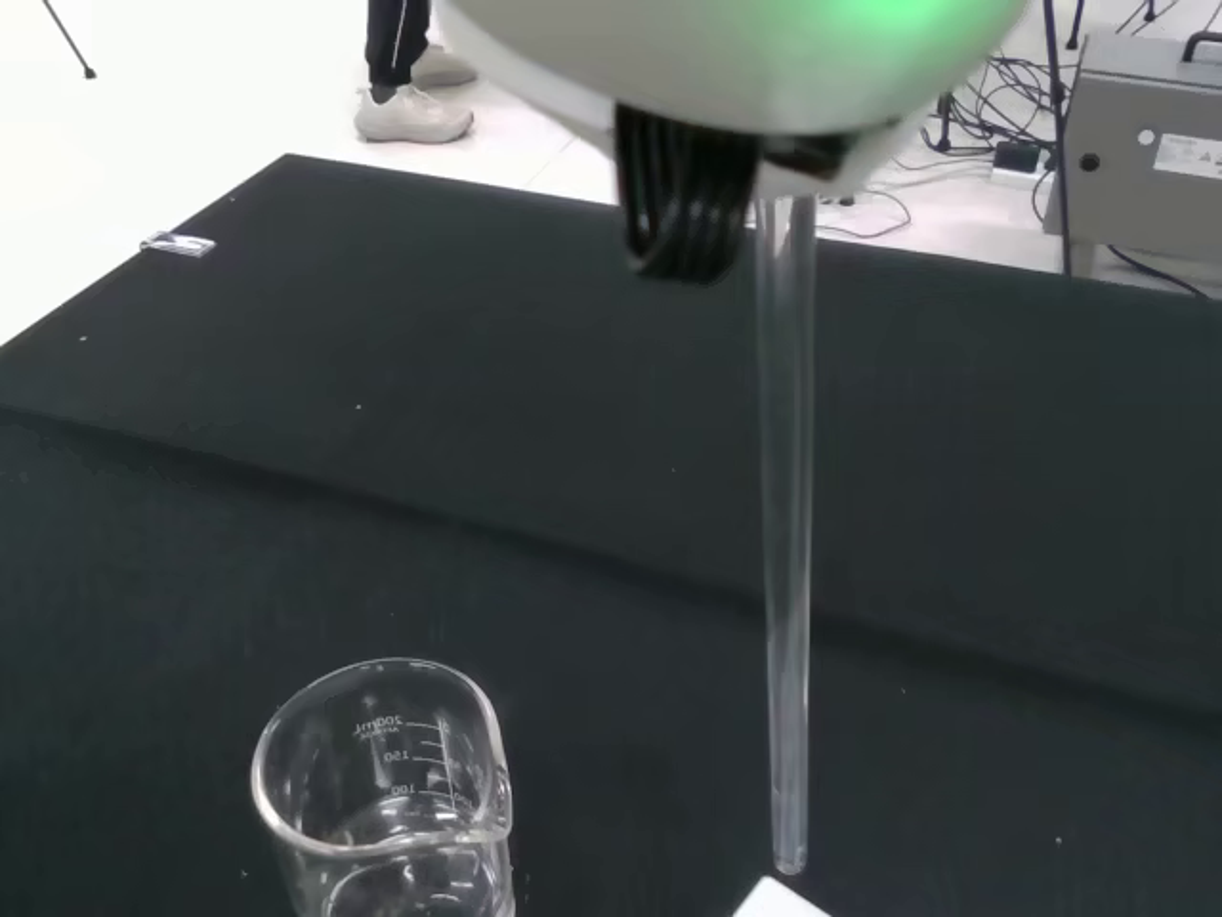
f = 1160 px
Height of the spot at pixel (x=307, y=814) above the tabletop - 6 cm
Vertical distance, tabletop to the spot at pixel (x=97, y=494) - 0 cm
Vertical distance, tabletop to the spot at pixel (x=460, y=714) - 9 cm
